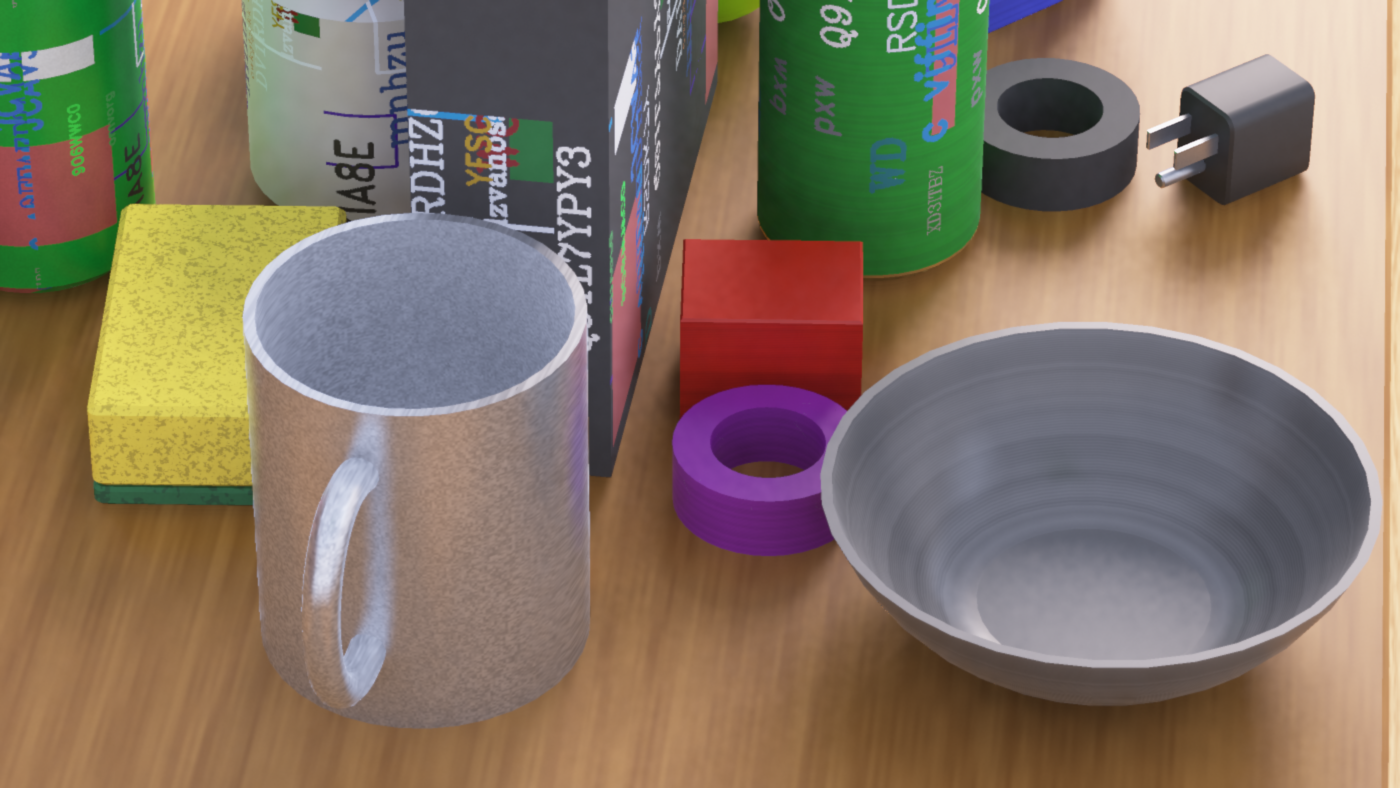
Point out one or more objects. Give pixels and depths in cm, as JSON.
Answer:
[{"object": "sponge", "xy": [183, 350], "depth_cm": 150.4}, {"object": "plug", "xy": [1240, 130], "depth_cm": 160.2}]

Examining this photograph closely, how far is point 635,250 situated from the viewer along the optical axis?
1518 mm

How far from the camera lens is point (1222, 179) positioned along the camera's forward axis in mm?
1613

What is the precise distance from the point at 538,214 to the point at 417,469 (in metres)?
0.113

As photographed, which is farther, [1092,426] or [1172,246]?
[1172,246]

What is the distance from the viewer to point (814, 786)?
141.0 cm

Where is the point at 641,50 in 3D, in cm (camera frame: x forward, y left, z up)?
(149.1, 1.6, 9.4)

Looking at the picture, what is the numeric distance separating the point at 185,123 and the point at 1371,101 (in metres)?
0.362

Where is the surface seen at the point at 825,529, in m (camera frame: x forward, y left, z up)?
(1.487, -0.034, -0.037)

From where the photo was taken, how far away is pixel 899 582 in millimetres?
1453

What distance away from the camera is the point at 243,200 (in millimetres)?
1620

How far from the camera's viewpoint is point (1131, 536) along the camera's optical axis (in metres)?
1.487

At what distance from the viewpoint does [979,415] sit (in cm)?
149.5

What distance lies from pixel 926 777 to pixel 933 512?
96 mm

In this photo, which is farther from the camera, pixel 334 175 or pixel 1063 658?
pixel 334 175

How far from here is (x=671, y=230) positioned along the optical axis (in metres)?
1.593

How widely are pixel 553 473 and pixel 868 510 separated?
104mm

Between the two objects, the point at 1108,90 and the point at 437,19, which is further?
the point at 1108,90
